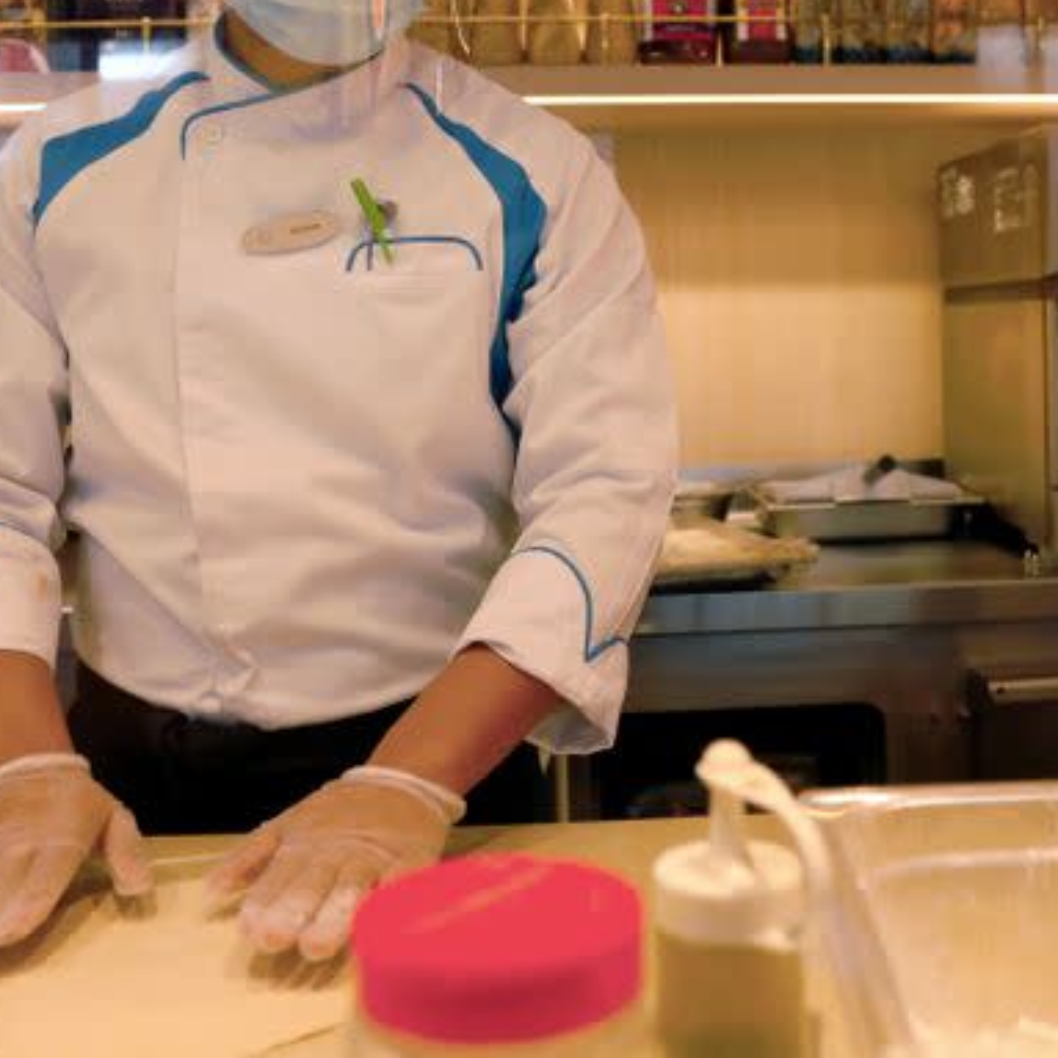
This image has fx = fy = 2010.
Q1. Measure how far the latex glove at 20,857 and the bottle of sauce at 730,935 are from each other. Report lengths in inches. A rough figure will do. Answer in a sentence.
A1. The distance of the latex glove at 20,857 from the bottle of sauce at 730,935 is about 22 inches.

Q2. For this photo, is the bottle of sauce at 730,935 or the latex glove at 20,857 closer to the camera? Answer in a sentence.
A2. Depth-wise, of the bottle of sauce at 730,935 and the latex glove at 20,857, the nearer is the bottle of sauce.

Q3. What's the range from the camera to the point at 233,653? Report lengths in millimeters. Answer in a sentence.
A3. From the viewpoint of this photo, the point at 233,653 is 1609 millimeters away.

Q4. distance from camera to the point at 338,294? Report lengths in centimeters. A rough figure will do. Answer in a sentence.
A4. From the viewpoint of this photo, the point at 338,294 is 164 centimeters away.

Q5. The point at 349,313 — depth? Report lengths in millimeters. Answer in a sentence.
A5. From where the picture was taken, the point at 349,313 is about 1640 millimeters away.

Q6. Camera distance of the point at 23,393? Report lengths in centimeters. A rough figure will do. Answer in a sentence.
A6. The distance between the lens and the point at 23,393 is 163 centimeters.

